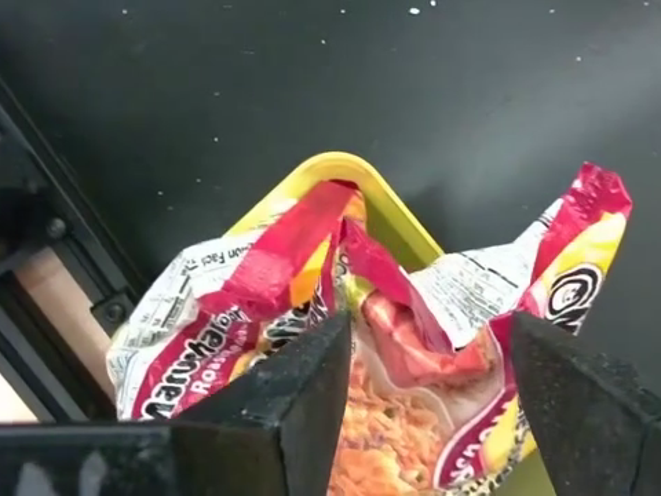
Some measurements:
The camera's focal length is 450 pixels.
> Need the left-right offset of the yellow-green plastic bin at [386, 208] wrt the fingertips. Measure in inches.
0.5 inches to the left.
> The red-and-white crinkly ramen packet at [499, 298], relative to the gripper: left side or right side?
A. right B. left
A.
> By how much should the gripper move forward to bring its tips level with the yellow-green plastic bin at [386, 208]?
A. 5.5 inches B. 3.7 inches C. 2.5 inches D. 8.3 inches
C.
> Forward distance along the gripper's pointing direction, fingertips to the red-and-white crinkly ramen packet at [499, 298]? Measure in inches.
0.5 inches.
> In image space from the wrist cam, does the gripper go up or down toward the yellow-green plastic bin at [386, 208]?
A. down B. up
B.
